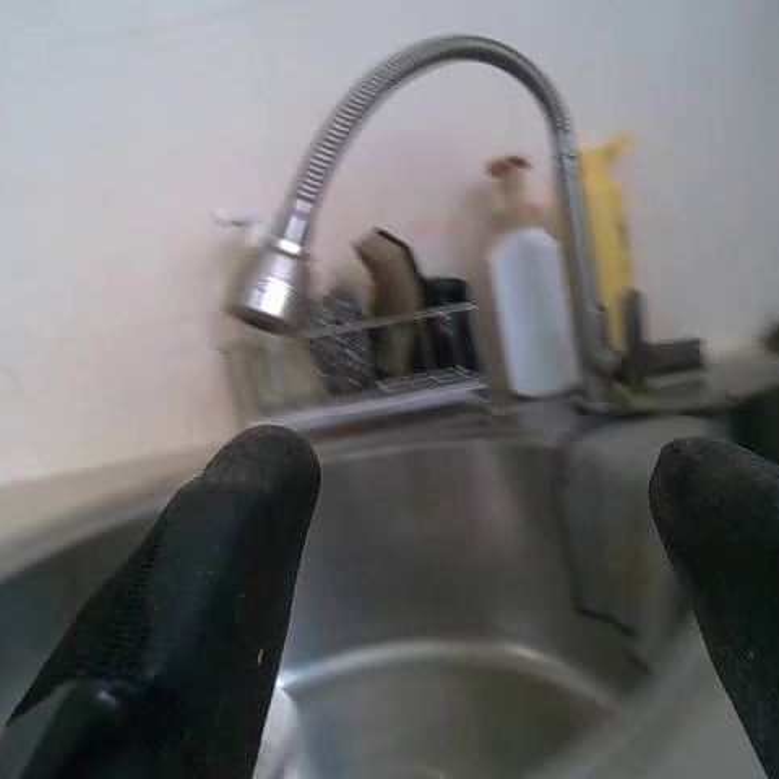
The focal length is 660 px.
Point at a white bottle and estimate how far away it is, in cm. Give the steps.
Pixel: (531, 301)
Edges: (509, 156), (546, 396)
Apparent size = √((546 - 509)² + (396 - 156)²) = 243 px
Real size ≈ 19.1 cm
Depth = focal length · real size / apparent size = 660 · 19.1 / 243 = 51.9 cm
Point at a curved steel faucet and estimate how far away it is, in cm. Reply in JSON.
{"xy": [268, 296], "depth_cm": 31.7}
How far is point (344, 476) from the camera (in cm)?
49.6
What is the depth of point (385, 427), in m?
0.521
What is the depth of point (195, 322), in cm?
57.1
